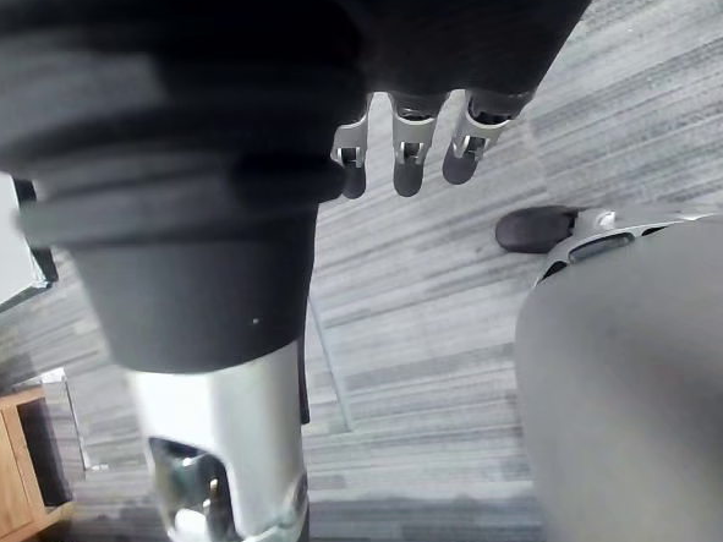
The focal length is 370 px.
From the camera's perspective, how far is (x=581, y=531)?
0.458 ft

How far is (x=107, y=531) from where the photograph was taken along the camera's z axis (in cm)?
109.8

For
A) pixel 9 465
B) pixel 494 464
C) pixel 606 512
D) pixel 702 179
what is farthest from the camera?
pixel 9 465

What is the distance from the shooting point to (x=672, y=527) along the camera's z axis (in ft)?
0.366

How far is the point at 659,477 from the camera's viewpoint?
0.400ft

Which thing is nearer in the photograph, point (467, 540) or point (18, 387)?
point (467, 540)

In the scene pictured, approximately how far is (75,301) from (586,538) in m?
1.314

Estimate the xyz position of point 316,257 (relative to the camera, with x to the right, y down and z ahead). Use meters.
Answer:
(-0.089, -0.027, 0.727)

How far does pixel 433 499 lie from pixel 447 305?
35.0 centimetres

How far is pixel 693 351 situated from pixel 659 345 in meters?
0.013

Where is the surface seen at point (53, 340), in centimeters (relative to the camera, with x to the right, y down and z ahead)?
(-95.7, 21.6, 115.0)

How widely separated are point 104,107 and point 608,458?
182 mm

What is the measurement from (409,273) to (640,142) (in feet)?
1.202

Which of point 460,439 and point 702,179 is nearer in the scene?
point 702,179

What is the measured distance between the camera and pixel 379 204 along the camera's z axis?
0.663m

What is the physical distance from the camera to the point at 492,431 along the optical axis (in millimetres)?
604

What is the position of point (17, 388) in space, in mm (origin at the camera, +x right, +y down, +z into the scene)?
(-1191, 407, 1271)

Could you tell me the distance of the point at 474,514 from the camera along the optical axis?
2.051ft

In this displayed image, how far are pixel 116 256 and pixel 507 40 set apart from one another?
85 mm

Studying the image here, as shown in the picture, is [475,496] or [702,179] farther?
[475,496]

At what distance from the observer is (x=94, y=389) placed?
1.069 m

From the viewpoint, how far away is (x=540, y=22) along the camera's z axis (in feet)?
0.253

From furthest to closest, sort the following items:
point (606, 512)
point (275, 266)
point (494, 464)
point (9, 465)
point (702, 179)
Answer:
point (9, 465), point (494, 464), point (702, 179), point (606, 512), point (275, 266)
